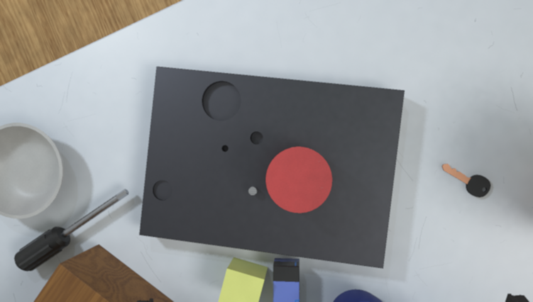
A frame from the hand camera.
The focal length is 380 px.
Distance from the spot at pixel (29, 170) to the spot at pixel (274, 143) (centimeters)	24 cm
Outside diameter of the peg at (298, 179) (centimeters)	5 cm
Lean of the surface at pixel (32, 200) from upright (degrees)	49°
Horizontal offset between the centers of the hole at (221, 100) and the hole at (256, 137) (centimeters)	4 cm
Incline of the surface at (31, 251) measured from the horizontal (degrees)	7°
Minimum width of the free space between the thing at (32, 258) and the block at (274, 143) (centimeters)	2 cm
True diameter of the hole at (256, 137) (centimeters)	1 cm
